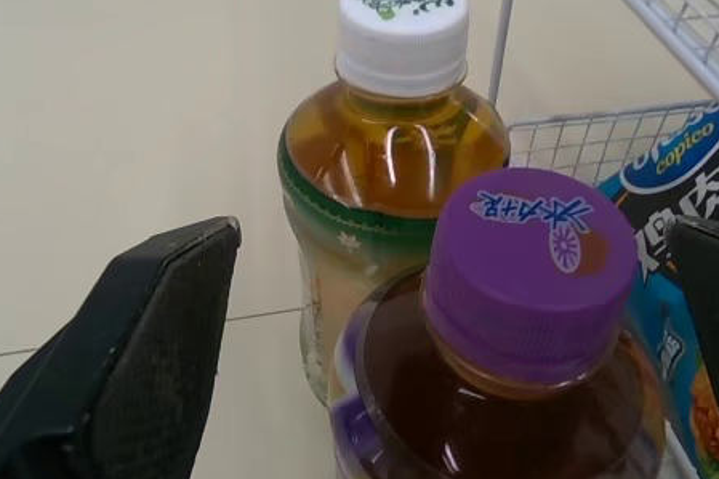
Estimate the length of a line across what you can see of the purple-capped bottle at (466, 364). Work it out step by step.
True size ~ 5.5 cm
Opposite edges: (333, 364), (650, 364)
Size in the image = 650 - 333 = 317 px
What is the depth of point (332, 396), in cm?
11.3
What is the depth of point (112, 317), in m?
0.07
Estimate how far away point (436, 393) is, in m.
0.10
